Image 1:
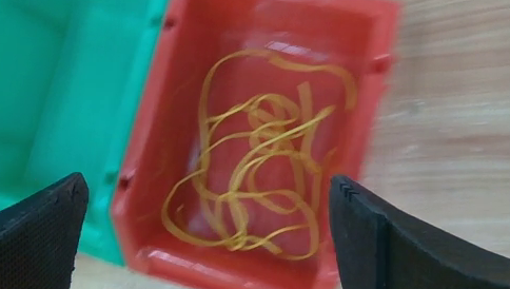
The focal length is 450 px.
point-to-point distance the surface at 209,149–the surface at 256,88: 0.051 meters
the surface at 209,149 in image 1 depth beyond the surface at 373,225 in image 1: 0.194 meters
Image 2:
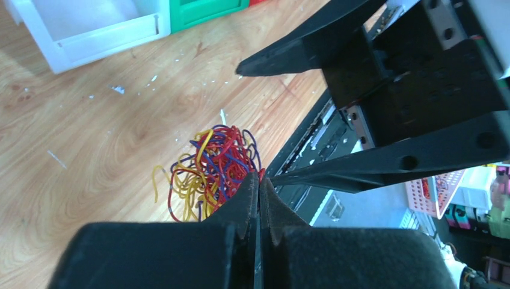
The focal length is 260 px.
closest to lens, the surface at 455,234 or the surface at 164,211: The surface at 164,211
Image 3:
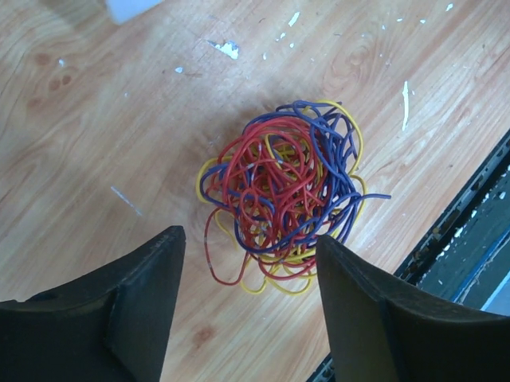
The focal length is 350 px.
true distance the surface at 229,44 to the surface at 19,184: 0.120 meters
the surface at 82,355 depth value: 0.062 meters
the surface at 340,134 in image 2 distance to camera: 0.543 meters
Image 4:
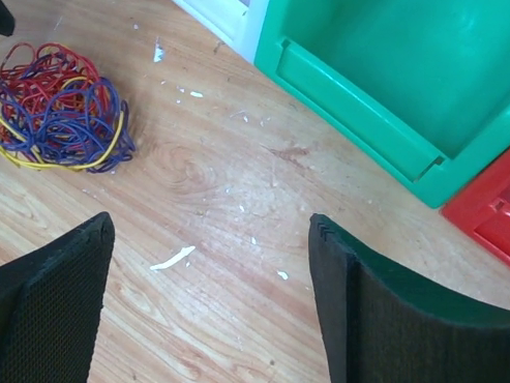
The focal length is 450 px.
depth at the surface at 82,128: 0.261 meters
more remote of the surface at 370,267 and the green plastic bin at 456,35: The green plastic bin at 456,35
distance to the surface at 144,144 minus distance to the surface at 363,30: 0.039 meters
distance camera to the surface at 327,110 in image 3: 0.208 meters
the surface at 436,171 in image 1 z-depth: 0.289 meters
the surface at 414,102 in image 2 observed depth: 0.154 meters
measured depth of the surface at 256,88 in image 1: 0.304 meters
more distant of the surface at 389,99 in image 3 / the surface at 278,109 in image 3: The surface at 389,99 in image 3
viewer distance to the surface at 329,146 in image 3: 0.167 meters
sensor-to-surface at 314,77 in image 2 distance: 0.489 meters
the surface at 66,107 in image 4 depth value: 0.262 meters
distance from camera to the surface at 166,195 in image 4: 0.288 meters
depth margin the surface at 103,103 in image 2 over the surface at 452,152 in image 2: 0.155 meters
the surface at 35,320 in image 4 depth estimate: 0.087 meters
